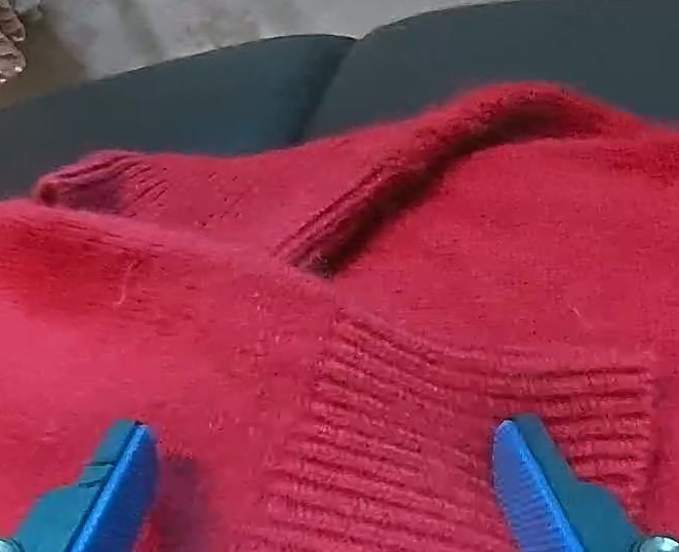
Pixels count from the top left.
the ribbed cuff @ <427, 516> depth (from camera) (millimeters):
106
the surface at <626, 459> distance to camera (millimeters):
107
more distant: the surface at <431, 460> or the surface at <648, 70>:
surface at <648, 70>
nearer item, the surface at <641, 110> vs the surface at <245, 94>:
surface at <641, 110>
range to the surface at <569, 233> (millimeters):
144
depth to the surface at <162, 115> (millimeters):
323
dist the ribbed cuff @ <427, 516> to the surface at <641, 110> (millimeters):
164
